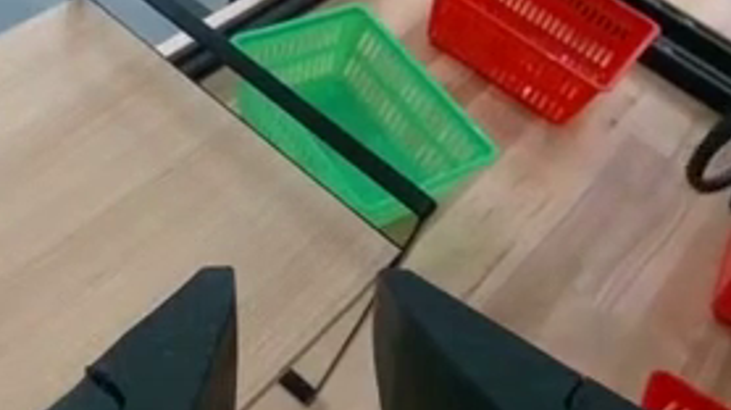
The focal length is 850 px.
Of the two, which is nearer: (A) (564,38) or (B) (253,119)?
(B) (253,119)

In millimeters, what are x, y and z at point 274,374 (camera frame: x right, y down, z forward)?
(-33, 60, 305)

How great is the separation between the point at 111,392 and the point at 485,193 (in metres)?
0.541

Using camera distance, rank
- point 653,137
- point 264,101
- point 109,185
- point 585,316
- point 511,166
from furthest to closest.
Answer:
point 653,137, point 511,166, point 585,316, point 264,101, point 109,185

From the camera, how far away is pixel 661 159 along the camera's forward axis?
68.2cm

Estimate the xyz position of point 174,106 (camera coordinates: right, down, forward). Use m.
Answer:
(-0.084, -0.043, 0.365)

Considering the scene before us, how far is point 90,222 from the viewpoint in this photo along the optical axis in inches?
12.49

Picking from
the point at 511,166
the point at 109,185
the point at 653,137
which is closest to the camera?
the point at 109,185

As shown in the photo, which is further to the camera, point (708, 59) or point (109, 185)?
point (708, 59)

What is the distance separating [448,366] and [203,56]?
14.56 inches

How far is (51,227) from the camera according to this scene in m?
0.310

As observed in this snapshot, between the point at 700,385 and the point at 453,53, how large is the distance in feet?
0.951

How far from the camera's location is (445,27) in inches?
26.11

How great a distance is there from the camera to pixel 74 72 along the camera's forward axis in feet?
1.185

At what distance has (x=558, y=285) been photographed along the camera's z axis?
0.570 metres

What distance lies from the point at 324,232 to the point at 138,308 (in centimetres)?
8.4

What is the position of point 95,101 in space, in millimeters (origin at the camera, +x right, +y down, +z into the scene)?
(-117, -45, 354)

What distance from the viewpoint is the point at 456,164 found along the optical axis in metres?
0.568

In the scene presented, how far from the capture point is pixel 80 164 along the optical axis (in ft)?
1.089

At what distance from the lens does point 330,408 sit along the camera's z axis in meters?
0.465

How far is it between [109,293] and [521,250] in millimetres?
336

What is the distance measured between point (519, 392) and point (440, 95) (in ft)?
1.653

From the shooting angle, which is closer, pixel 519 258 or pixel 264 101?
pixel 264 101
